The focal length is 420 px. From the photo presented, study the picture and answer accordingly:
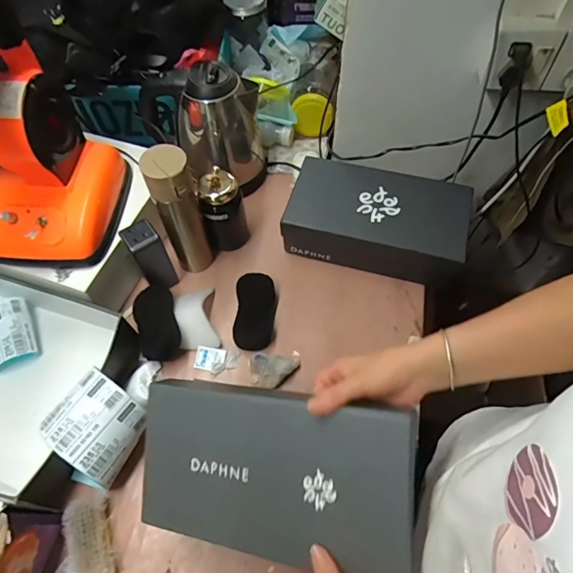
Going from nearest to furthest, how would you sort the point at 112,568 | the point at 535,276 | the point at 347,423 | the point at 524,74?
the point at 347,423, the point at 112,568, the point at 524,74, the point at 535,276

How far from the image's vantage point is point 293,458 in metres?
0.42

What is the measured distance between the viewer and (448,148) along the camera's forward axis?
71.6 centimetres

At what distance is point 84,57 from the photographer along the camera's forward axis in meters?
0.75

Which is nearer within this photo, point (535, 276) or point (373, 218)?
point (373, 218)

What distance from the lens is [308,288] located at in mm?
724

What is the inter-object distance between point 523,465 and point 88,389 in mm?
500

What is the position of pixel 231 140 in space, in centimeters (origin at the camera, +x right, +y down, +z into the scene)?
(-10.0, -26.8, 76.9)

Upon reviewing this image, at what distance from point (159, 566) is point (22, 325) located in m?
0.41

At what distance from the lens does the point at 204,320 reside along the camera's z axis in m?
0.67

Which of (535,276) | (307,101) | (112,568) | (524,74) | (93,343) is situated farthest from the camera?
(535,276)

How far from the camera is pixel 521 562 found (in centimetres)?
25.9

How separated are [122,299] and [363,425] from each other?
0.48m

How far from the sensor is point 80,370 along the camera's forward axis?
66.4cm

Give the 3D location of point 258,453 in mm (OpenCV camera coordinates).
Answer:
(-29, 173, 435)

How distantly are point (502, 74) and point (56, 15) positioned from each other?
75.7cm

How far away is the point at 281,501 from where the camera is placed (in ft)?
1.38

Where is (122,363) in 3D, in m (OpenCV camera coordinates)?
(-0.259, 0.121, 0.661)

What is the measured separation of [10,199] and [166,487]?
1.486 feet

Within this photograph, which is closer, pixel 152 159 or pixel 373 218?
pixel 152 159

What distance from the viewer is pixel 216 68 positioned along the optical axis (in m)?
0.68

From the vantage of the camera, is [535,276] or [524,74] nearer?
[524,74]

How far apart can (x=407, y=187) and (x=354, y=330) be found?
0.26 m
